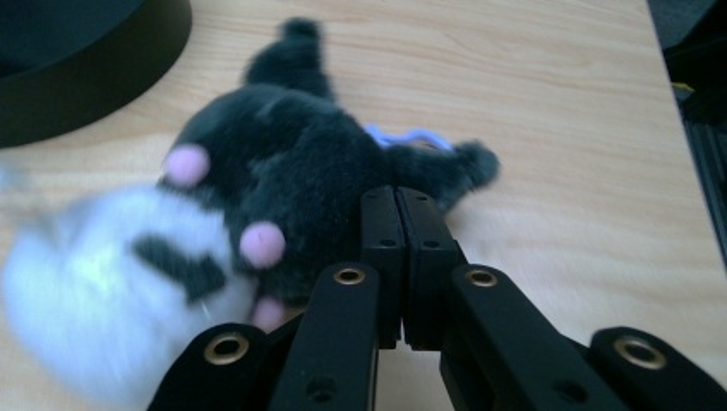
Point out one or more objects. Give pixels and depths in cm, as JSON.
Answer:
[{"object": "plush toy", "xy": [283, 154], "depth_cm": 10.8}]

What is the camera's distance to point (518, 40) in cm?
20.0

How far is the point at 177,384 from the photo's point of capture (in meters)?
0.050

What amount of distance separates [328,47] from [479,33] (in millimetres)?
82

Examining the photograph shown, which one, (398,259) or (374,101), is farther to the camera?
(374,101)

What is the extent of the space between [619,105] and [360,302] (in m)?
0.181

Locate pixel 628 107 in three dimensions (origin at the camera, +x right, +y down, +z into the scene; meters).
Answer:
(0.127, -0.047, 0.178)

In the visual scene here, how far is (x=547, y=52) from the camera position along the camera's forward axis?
0.196 metres

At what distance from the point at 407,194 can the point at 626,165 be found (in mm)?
119

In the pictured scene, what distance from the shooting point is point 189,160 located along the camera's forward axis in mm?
88

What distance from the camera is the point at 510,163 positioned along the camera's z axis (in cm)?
15.7

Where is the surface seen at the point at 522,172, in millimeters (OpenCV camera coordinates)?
(66, -14, 155)

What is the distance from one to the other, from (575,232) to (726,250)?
66mm

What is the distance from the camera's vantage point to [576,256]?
0.136 metres

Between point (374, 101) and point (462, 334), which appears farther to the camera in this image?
point (374, 101)

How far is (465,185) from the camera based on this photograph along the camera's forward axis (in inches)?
5.21

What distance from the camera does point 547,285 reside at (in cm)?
13.0

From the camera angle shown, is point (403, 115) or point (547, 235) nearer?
point (547, 235)
